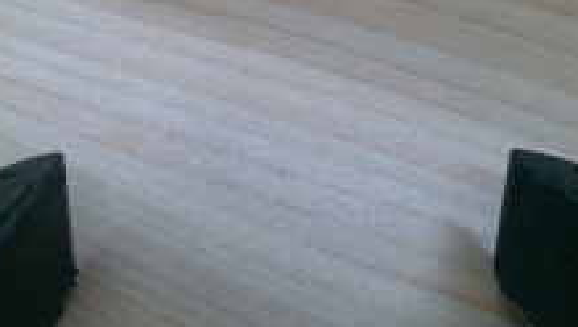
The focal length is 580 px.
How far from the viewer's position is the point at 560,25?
0.141 m

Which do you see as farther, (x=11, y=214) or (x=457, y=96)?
(x=457, y=96)

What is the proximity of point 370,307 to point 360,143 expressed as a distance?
34 mm

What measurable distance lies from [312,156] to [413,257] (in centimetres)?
2.8

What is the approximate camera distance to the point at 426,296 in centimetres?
10.8

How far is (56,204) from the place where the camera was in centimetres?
7.9

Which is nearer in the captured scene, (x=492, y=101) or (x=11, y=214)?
(x=11, y=214)

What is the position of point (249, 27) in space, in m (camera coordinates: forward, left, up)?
(0.133, 0.009, 0.032)

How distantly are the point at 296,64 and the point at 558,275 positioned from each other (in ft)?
0.229

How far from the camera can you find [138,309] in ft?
0.335

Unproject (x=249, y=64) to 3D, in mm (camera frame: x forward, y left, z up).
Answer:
(129, 9, 22)

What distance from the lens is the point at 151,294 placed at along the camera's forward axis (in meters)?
0.104

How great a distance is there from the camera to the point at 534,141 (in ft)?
0.413

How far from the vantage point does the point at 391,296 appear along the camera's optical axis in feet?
0.353

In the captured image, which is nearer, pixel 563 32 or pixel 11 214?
pixel 11 214

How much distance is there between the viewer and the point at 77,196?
111 millimetres

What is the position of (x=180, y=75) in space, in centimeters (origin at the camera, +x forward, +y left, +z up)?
(12.6, 2.4, 2.0)

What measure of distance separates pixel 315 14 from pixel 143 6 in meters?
0.041

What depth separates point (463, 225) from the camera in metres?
0.116

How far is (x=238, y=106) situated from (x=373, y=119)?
0.095 ft
